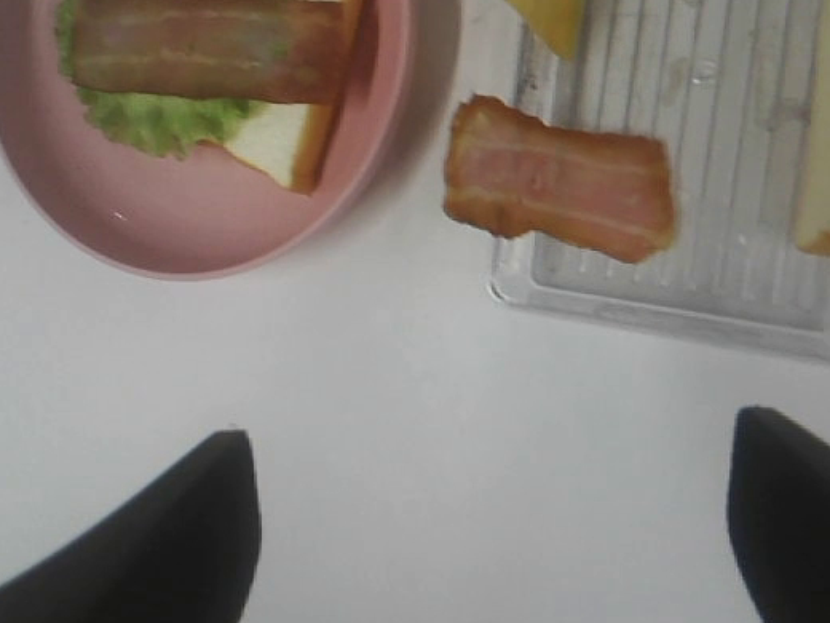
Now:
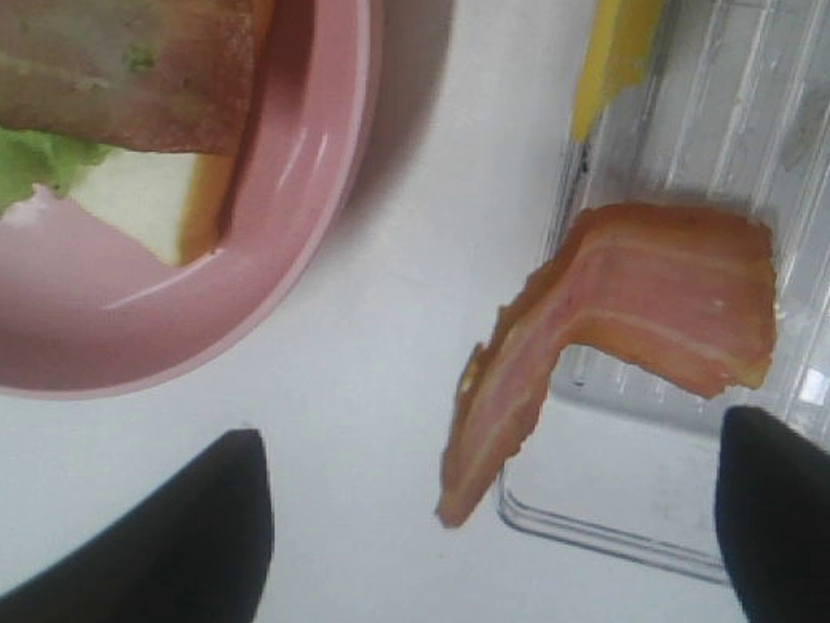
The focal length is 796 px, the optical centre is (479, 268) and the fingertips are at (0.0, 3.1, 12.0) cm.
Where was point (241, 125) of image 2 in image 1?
[335, 91]
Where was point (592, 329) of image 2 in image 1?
[557, 222]
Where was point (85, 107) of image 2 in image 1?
[246, 79]
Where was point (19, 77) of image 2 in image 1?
[209, 67]
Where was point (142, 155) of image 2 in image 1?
[275, 112]
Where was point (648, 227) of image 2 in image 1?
[584, 146]
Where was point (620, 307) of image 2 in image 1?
[573, 206]
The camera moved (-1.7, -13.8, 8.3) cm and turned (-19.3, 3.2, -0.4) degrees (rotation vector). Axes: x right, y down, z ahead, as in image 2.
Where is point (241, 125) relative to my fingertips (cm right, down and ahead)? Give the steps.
In image 1: (335, 91)
Lens distortion: small
Corrected for the turn = (335, 91) rotated by (19.3, -3.2, 0.4) degrees = (265, -232)
Parallax in y = -232 − 125 = -357 px
Pixels from centre = -232 − 268 = -500 px
Depth = (focal length × move down − pixels from centre × move ahead) ÷ parallax = (796 × (-13.8) − (-500) × 8.3) ÷ (-357) = (-10984.8 − (-4150)) ÷ (-357) = -6834.8 ÷ (-357) = 19.1 cm
Right of the camera = (x − centre x) × depth ÷ focal length = (241 − 479) × 19.1 ÷ 796 = -5.7 cm
Down from the camera = (y − centre y) × depth ÷ focal length = (125 − 268) × 19.1 ÷ 796 = -3.4 cm
Offset = (right, down, depth) − fingertips = (-5.7, -3.4, 19.1) − (0.0, 3.1, 12.0) = (-5.7, -6.5, 7.1) cm
Between the fingers? no
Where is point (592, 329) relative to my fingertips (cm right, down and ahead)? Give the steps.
In image 1: (557, 222)
Lens distortion: small
Corrected for the turn = (557, 222) rotated by (19.3, -3.2, 0.4) degrees = (518, -62)
Parallax in y = -62 − 329 = -391 px
Pixels from centre = -62 − 268 = -330 px
Depth = (focal length × move down − pixels from centre × move ahead) ÷ parallax = (796 × (-13.8) − (-330) × 8.3) ÷ (-391) = (-10984.8 − (-2739)) ÷ (-391) = -8245.8 ÷ (-391) = 21.1 cm
Right of the camera = (x − centre x) × depth ÷ focal length = (592 − 479) × 21.1 ÷ 796 = 3.0 cm
Down from the camera = (y − centre y) × depth ÷ focal length = (329 − 268) × 21.1 ÷ 796 = 1.6 cm
Offset = (right, down, depth) − fingertips = (3.0, 1.6, 21.1) − (0.0, 3.1, 12.0) = (3.0, -1.5, 9.1) cm
Between the fingers? no
